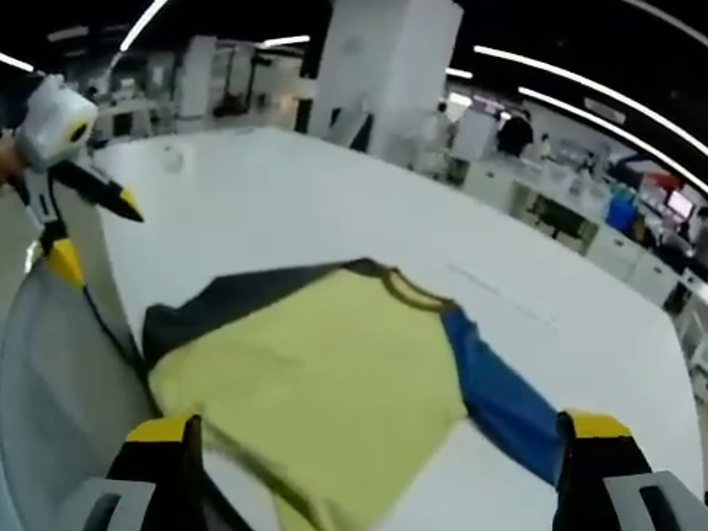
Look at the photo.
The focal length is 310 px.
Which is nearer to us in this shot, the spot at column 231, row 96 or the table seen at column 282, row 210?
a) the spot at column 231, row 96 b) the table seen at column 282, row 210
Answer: b
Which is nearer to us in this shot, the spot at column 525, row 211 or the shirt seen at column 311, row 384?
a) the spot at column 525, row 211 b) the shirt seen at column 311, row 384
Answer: b
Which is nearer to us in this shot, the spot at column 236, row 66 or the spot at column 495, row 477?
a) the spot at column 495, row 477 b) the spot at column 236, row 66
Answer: a
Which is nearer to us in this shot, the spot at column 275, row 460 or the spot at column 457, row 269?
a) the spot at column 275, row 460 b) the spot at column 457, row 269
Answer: a
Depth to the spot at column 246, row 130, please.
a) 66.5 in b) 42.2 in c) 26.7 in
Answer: a
